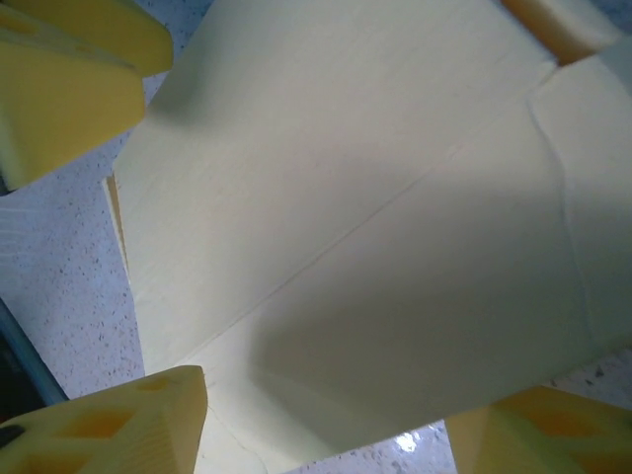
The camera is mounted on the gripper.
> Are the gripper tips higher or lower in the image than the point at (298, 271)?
lower
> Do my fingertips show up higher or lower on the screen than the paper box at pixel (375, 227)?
lower
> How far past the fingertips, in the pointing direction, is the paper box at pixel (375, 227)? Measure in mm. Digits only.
6
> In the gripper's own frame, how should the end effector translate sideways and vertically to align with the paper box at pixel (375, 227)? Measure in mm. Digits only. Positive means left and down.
-11, -39
